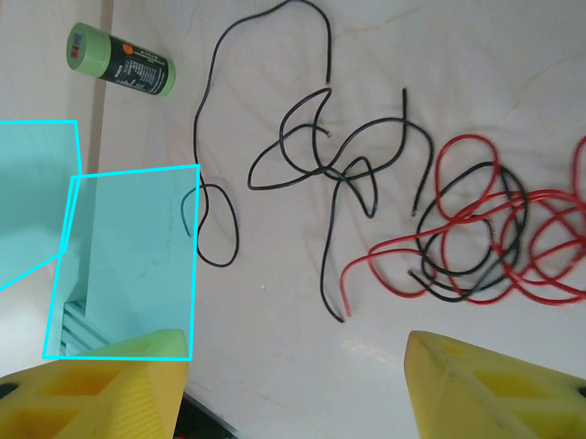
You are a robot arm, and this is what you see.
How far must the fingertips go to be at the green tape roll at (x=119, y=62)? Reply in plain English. The gap from the gripper tips to the green tape roll at (x=119, y=62) is around 40.9 centimetres.
